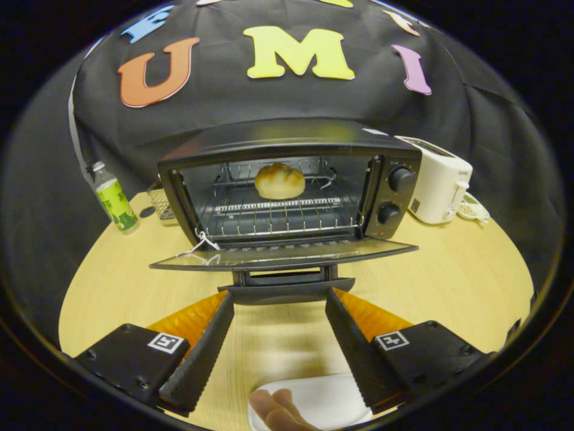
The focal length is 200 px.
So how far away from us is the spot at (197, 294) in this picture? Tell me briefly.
The camera is 23.2cm from the spot at (197, 294).
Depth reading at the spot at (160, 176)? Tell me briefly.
Maybe 19.2cm.
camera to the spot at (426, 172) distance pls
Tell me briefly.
I'd estimate 29.3cm.
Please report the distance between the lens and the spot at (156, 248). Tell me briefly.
31.2cm, roughly.
